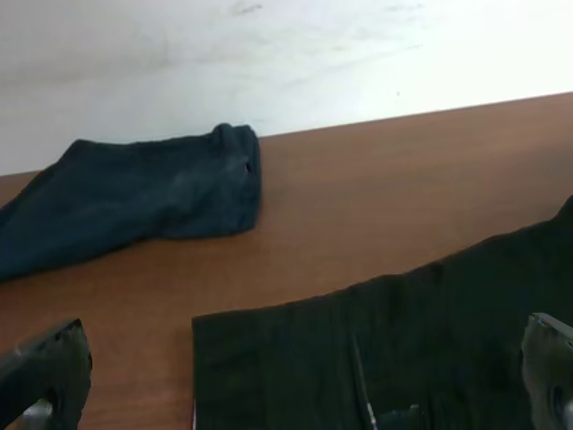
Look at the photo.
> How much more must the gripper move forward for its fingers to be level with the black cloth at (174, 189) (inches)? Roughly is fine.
That'd be 13in.
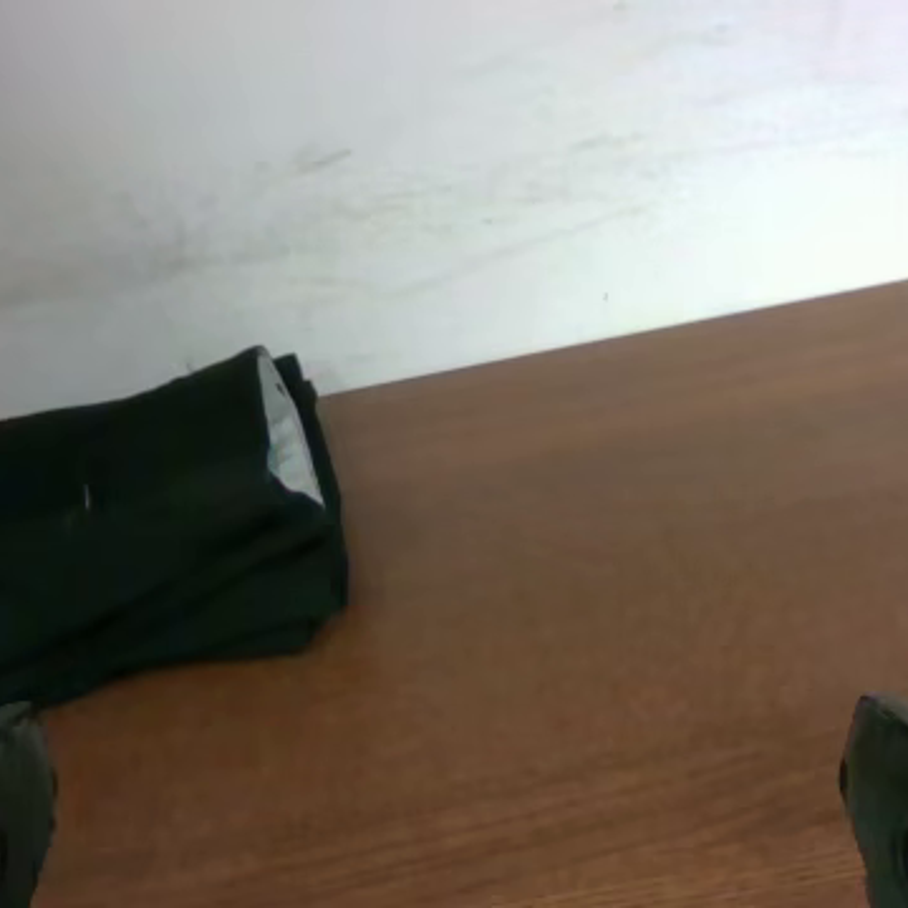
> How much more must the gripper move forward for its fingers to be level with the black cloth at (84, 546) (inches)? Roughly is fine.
That'd be 11in.
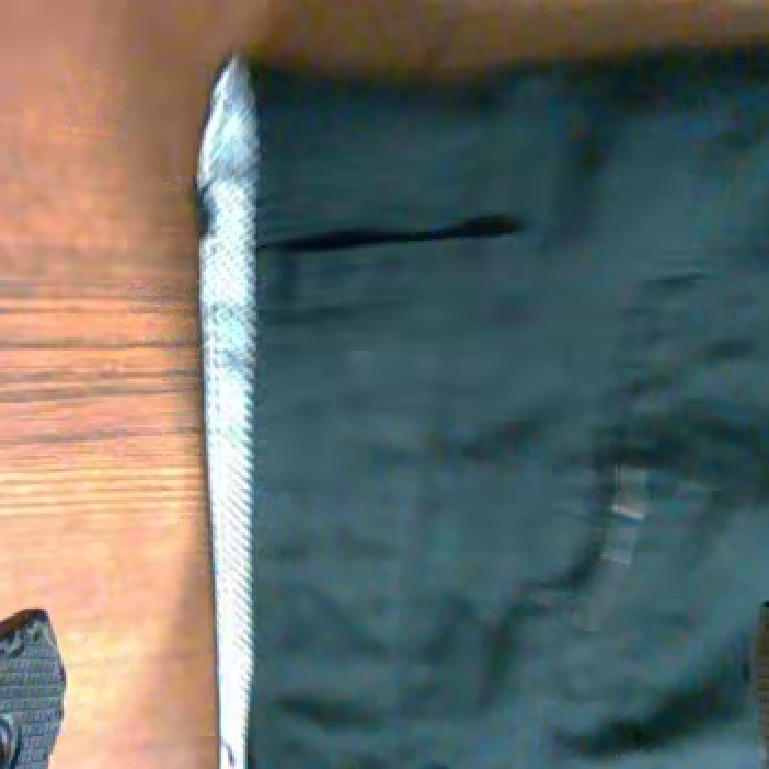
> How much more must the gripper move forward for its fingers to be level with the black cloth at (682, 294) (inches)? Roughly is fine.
That'd be 5in.
